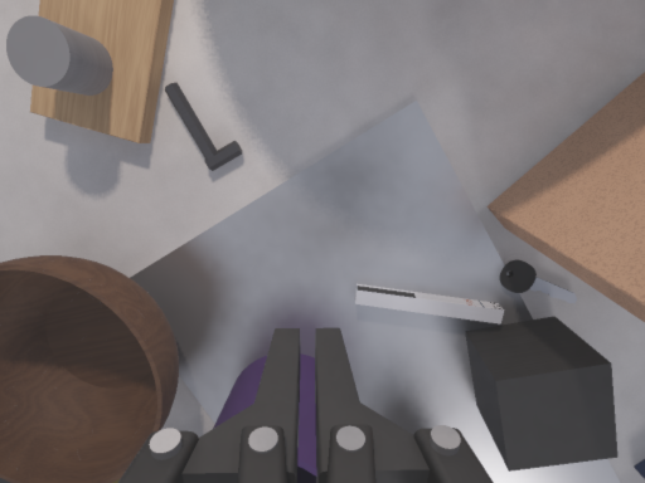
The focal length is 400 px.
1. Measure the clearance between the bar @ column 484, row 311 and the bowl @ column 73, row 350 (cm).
10
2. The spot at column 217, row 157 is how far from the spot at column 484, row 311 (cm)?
17
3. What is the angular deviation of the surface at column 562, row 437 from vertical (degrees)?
90
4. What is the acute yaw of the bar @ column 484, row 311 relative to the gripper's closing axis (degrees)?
6
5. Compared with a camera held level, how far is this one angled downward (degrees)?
76
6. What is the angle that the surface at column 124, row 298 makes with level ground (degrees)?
87
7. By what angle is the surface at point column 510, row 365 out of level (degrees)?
90
